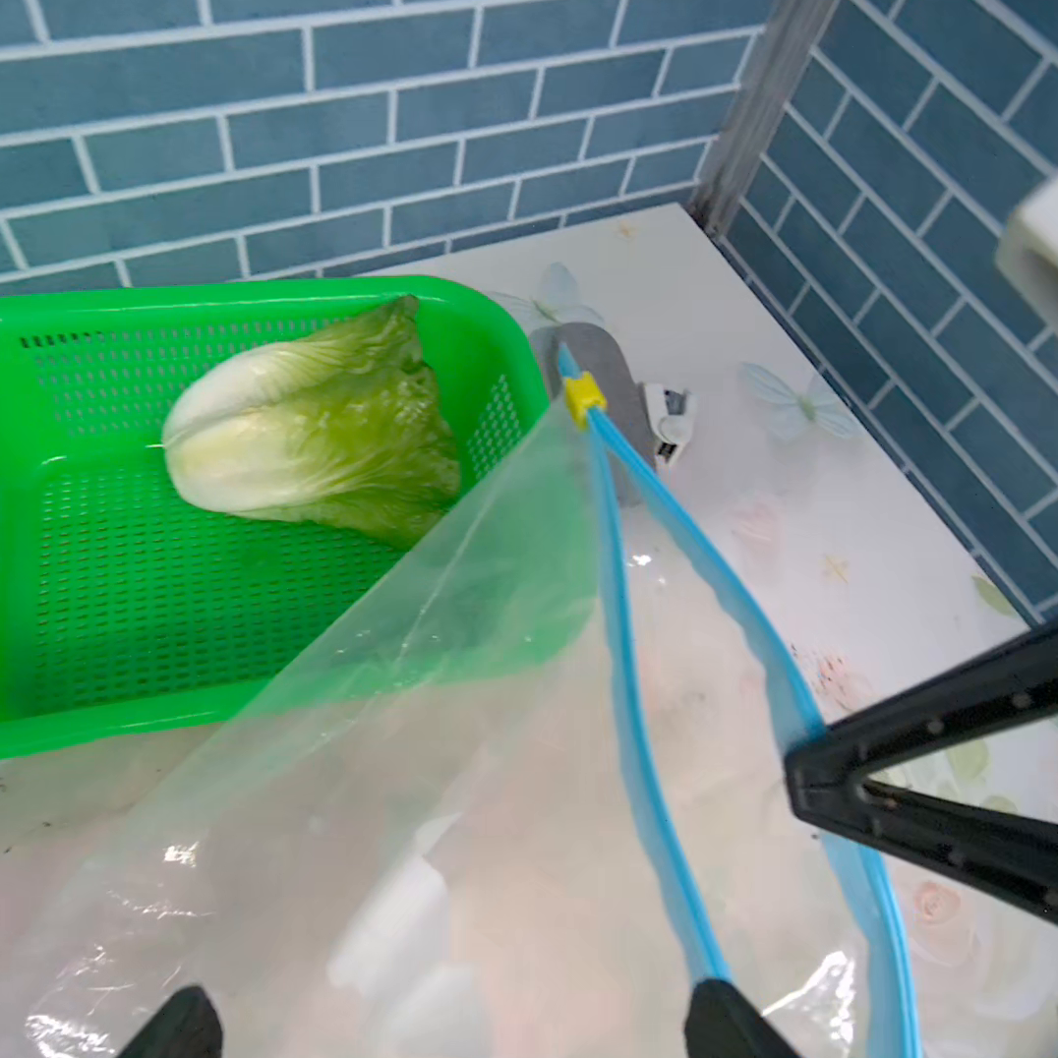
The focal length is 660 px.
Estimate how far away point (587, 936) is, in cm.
37.4
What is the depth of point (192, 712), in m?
0.307
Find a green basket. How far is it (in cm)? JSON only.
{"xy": [49, 610], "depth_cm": 41.0}
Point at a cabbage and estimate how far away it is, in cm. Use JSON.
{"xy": [311, 434], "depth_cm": 38.4}
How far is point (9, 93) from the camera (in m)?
0.384
